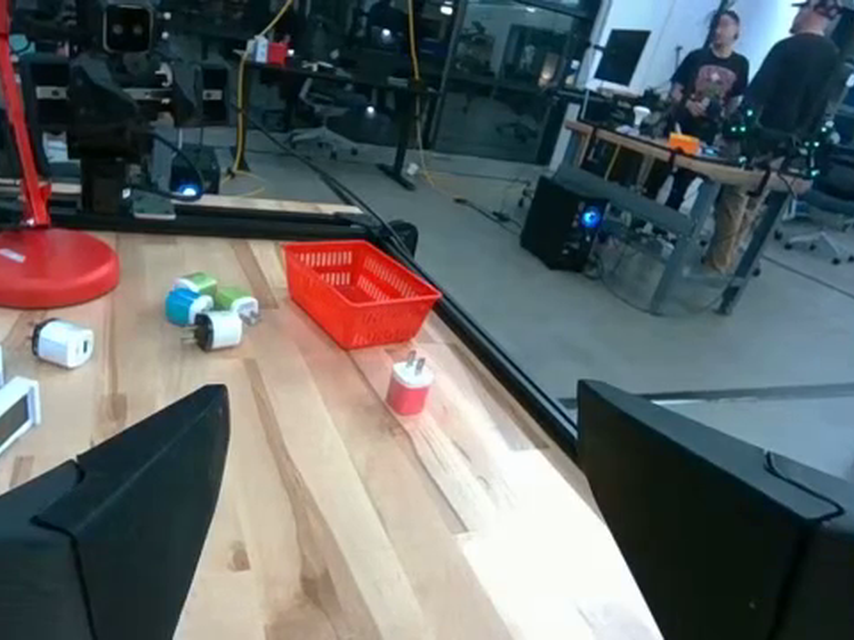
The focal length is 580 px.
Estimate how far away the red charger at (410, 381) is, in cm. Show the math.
Real size: about 4.8 cm
Edges: (400, 414), (417, 360)
Apparent size = sqrt((417 - 400)^2 + (414 - 360)^2) = 57 px
Distance = focal length * real size / apparent size = 580 * 4.8 / 57 = 48.8 cm
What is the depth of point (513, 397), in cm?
54.5
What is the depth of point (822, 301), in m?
3.963
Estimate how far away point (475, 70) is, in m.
4.674
